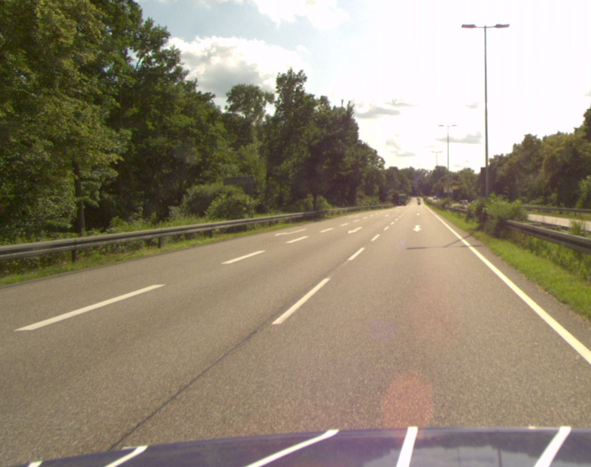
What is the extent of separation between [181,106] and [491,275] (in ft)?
115

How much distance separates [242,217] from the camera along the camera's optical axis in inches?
1038

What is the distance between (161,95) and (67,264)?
25170mm

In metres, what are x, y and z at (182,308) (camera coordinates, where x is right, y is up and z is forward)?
(-1.71, -1.21, 8.33)

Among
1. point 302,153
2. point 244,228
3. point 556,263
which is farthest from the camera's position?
point 302,153

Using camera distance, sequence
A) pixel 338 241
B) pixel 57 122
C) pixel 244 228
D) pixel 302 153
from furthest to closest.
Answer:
pixel 302 153 → pixel 244 228 → pixel 338 241 → pixel 57 122

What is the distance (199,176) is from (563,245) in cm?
4129

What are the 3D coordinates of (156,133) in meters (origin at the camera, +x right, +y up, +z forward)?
(-12.01, 9.42, 46.12)

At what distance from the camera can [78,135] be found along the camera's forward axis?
1605 centimetres

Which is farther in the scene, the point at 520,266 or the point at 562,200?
the point at 562,200

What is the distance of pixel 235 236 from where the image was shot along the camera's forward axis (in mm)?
23726

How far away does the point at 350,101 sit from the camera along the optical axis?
4343cm

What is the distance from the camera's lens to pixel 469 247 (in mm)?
14215

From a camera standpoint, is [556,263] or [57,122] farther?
[57,122]

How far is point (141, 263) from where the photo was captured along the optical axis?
613 inches

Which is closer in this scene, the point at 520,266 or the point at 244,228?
the point at 520,266

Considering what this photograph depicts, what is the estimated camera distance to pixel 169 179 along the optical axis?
45453mm

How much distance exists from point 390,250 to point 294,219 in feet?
74.6

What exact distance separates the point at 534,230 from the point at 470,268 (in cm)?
385

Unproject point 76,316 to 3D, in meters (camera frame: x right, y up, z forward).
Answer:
(-3.30, -1.29, 8.53)

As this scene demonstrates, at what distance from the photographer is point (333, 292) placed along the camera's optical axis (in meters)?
8.67

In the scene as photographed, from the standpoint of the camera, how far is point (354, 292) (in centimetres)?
837

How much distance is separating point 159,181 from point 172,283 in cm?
3906
